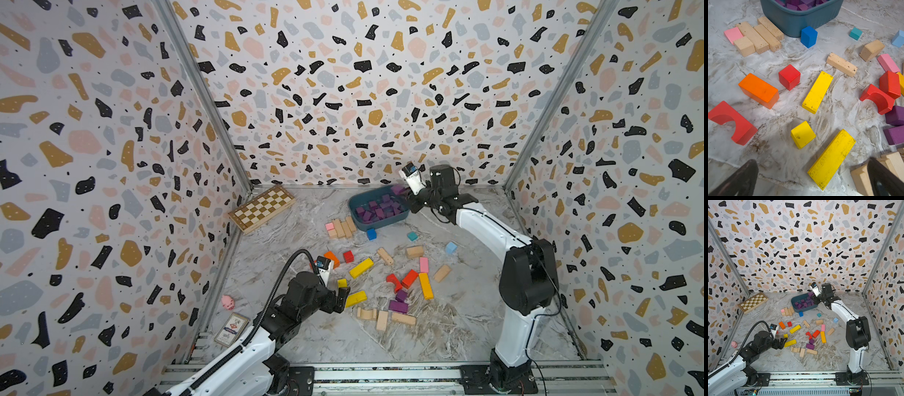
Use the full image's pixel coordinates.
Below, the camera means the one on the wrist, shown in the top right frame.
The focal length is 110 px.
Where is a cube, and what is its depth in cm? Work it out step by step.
Pixel: (897, 115)
Edge pixels: (896, 105), (899, 125)
Size in pixels = √((899 − 896)² + (125 − 105)²) = 20 px
Physical size ≈ 3.9 cm
Distance from the camera = focal length × physical size ÷ size in pixels = 110 × 3.9 ÷ 20 = 21.4 cm
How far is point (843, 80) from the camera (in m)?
0.256
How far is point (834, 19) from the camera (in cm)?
35.3
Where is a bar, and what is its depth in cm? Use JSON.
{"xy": [900, 134], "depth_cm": 20.9}
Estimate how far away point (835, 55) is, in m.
0.266
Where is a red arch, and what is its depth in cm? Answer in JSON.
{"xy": [876, 100], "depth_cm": 23.7}
